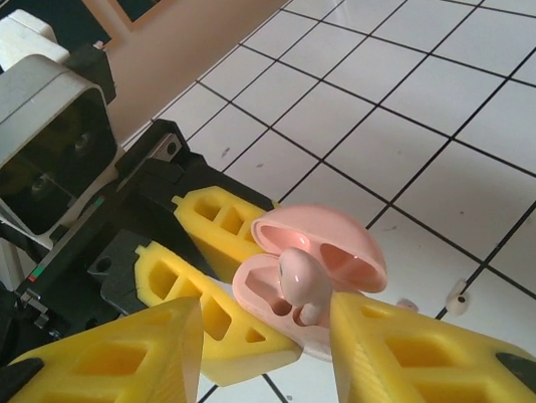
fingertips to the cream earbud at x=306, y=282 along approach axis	1.3 cm
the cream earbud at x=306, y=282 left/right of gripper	right
